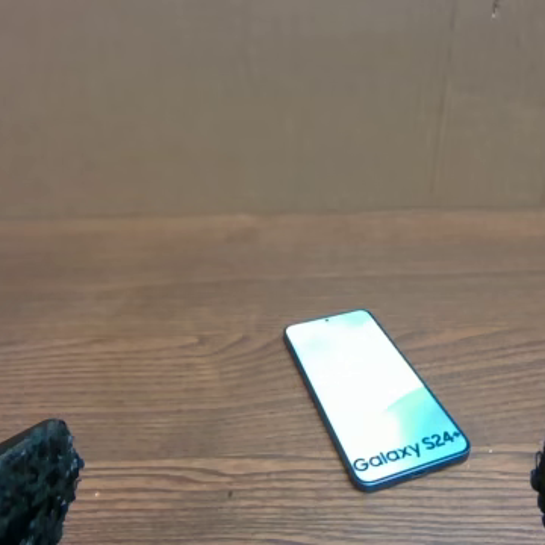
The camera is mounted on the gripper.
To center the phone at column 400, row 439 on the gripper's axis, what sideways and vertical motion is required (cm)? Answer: Move 5cm right and 15cm down.
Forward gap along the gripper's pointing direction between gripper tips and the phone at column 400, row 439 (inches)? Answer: 6in.
